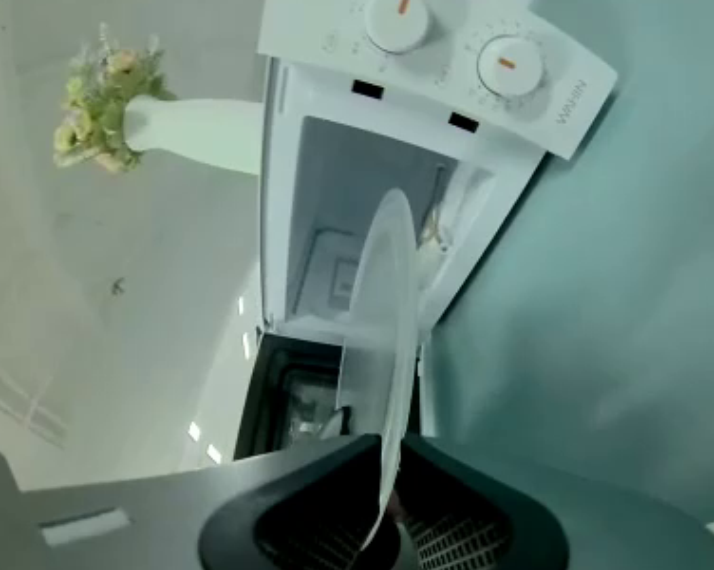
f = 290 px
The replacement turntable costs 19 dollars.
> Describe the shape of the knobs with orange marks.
The knobs are round.
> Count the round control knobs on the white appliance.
Two knobs
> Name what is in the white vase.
A bunch of flowers
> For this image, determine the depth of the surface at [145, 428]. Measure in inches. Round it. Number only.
100
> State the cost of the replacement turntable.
19 dollars
